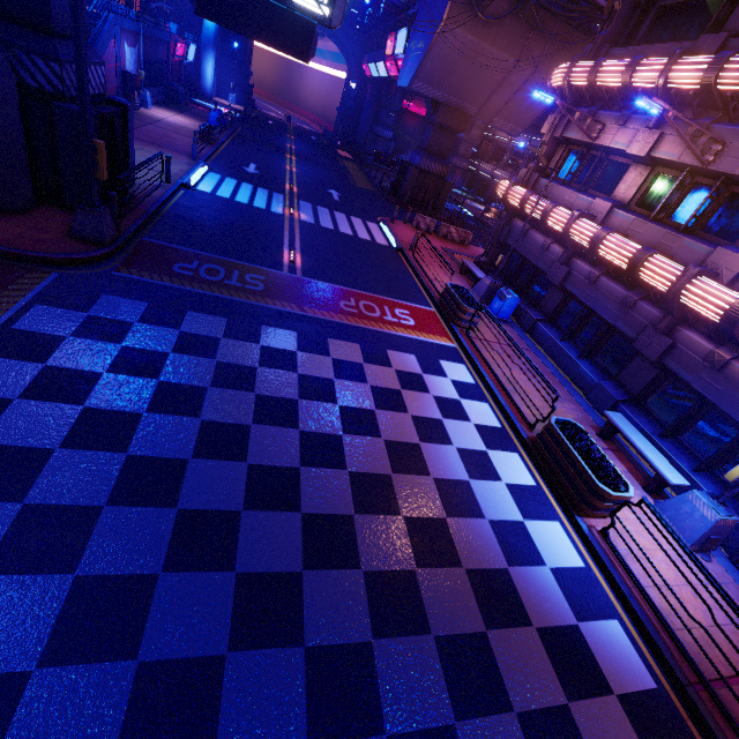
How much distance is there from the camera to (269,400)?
307 inches

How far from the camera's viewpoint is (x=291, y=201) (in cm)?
2067

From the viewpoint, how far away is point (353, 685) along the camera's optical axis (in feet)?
14.6

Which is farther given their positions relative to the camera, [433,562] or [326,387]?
[326,387]

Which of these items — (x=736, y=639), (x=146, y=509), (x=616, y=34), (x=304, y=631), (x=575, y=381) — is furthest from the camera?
(x=616, y=34)

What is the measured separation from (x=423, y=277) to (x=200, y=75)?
43.1m

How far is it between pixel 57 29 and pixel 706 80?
674 inches

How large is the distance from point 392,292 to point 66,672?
13.4m

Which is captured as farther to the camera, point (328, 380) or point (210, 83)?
point (210, 83)

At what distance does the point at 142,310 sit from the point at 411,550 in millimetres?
7947

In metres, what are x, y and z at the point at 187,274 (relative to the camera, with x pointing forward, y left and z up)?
(10.73, 5.28, 2.77)

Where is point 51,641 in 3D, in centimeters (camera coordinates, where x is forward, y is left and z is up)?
(390, 336, -287)

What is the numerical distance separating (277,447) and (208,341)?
3.44 m

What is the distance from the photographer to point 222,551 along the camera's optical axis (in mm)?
5152

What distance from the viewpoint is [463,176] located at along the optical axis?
56438 millimetres

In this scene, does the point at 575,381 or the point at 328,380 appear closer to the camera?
the point at 328,380

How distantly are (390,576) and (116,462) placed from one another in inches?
179

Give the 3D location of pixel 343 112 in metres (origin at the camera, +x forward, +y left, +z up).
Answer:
(46.84, 3.29, 32.57)

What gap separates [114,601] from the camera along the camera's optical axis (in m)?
4.34

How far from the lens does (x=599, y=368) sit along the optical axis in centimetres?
1302

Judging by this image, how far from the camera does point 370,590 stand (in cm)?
540

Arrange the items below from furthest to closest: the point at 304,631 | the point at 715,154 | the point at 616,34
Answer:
the point at 616,34
the point at 715,154
the point at 304,631

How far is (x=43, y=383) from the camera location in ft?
20.7
